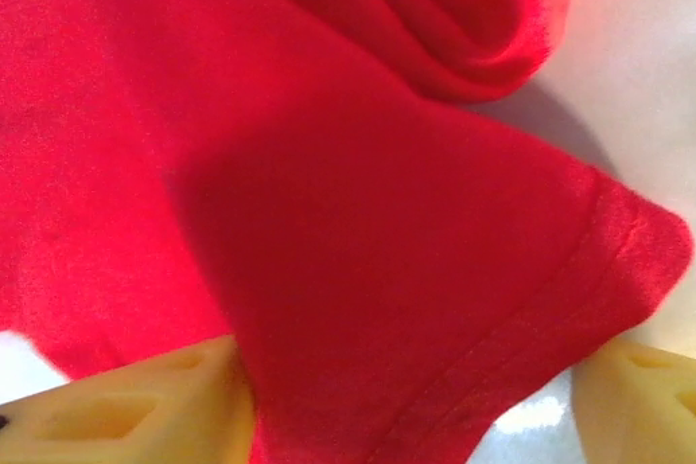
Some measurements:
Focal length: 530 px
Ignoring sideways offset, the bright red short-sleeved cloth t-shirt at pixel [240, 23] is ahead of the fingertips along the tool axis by 3 cm.
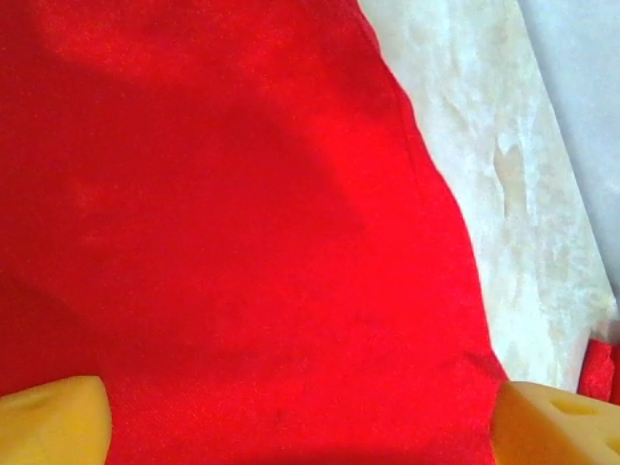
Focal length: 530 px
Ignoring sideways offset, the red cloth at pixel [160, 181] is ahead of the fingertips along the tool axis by 3 cm.
